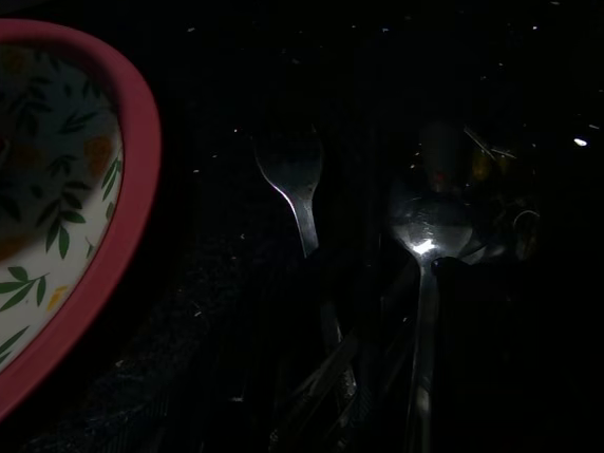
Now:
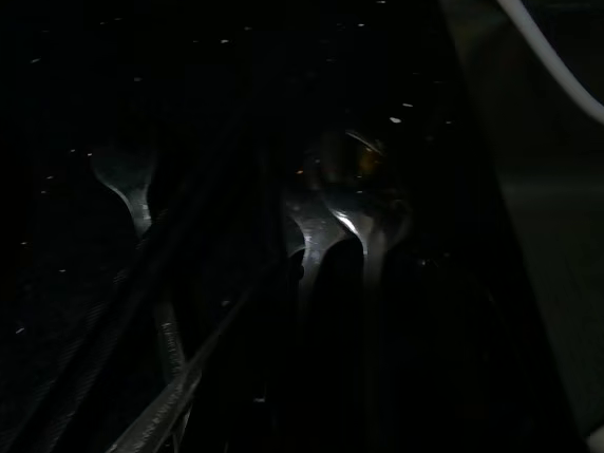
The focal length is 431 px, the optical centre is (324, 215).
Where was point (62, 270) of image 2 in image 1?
[232, 259]
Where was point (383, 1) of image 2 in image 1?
[558, 2]
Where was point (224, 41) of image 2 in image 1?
[384, 30]
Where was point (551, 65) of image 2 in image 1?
out of view
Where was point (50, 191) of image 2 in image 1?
[215, 171]
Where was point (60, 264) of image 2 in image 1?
[229, 252]
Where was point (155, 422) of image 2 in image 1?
on the gripper
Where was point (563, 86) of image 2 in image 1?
out of view
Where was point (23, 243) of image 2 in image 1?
[192, 224]
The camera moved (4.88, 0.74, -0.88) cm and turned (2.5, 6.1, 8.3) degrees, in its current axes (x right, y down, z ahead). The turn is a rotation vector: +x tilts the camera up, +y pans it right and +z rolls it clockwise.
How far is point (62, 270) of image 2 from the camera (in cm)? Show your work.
Same point in image 1: (232, 259)
Lens distortion: small
Corrected for the turn = (232, 259) rotated by (-2.5, -6.1, -8.3) degrees = (191, 296)
Parallax in x = 191 − 62 = 129 px
Pixels from centre = 191 − 324 = -133 px
Depth = (focal length × move right − pixels from centre × move ahead) ÷ parallax = (431 × 4.88 − (-133) × (-0.88)) ÷ 129 = (2103.28 − 117.04) ÷ 129 = 1986.24 ÷ 129 = 15.4 cm
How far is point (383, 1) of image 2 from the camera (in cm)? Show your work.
Same point in image 1: (558, 2)
Lens distortion: small
Corrected for the turn = (558, 2) rotated by (-2.5, -6.1, -8.3) degrees = (469, 8)
Parallax in x = 469 − 383 = 86 px
Pixels from centre = 469 − 324 = 145 px
Depth = (focal length × move right − pixels from centre × move ahead) ÷ parallax = (431 × 4.88 − 145 × (-0.88)) ÷ 86 = (2103.28 − (-127.6)) ÷ 86 = 2230.88 ÷ 86 = 25.9 cm
